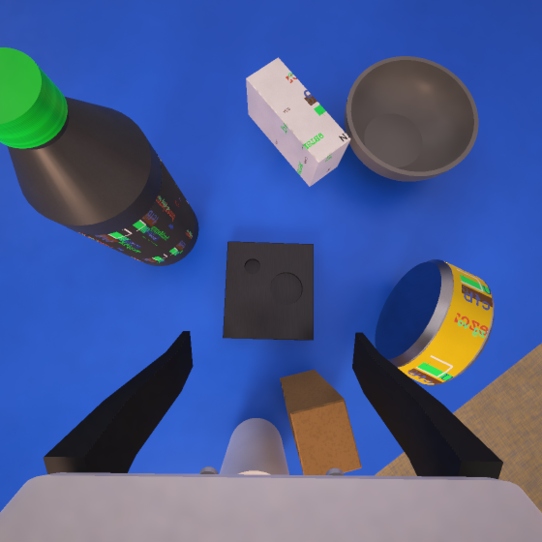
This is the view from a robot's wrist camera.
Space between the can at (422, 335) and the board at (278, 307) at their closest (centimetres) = 4.9 centimetres
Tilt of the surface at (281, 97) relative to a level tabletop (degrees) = 0 deg
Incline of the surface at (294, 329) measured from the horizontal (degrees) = 0 deg
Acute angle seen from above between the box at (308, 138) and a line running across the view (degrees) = 52 deg
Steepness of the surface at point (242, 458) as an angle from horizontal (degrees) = 88 deg
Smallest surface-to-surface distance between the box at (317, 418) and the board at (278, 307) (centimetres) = 2.4 centimetres
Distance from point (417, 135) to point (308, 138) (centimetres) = 12.5 centimetres
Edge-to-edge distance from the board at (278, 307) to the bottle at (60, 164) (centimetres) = 2.9 centimetres
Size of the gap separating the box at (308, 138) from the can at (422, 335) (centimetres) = 11.0 centimetres
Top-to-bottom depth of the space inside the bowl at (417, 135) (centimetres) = 3.5 centimetres
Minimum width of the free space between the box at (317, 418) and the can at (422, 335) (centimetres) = 4.5 centimetres
